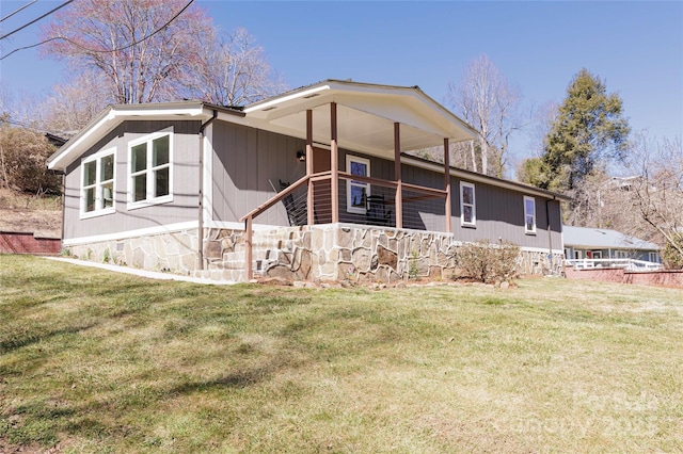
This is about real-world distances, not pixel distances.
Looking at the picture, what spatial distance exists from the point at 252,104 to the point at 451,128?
450cm

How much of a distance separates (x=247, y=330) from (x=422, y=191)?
6575mm

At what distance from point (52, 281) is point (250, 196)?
3592 millimetres

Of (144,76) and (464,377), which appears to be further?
(144,76)

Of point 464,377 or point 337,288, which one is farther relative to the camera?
point 337,288

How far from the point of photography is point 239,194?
9203 millimetres

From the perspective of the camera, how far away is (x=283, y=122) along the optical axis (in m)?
9.68

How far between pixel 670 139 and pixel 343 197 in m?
10.4

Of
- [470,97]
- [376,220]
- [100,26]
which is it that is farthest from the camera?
[470,97]

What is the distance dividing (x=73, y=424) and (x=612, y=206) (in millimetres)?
29737

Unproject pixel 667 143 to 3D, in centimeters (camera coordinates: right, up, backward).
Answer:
(956, 246, -1466)

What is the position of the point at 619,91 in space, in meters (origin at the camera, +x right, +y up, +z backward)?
(19.27, 9.43, -34.66)

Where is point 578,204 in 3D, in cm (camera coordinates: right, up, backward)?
(1715, 166, -3609)

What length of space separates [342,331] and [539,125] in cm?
3647

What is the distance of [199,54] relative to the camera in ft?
72.7

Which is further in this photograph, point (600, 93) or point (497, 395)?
point (600, 93)

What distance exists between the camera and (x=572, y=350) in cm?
398

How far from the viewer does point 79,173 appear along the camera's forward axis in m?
11.9

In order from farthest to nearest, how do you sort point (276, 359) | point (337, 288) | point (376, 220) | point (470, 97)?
point (470, 97) → point (376, 220) → point (337, 288) → point (276, 359)

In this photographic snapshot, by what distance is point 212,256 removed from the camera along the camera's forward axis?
866cm

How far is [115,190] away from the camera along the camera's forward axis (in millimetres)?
10391

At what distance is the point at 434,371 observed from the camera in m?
3.50

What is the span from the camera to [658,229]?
13.1 metres
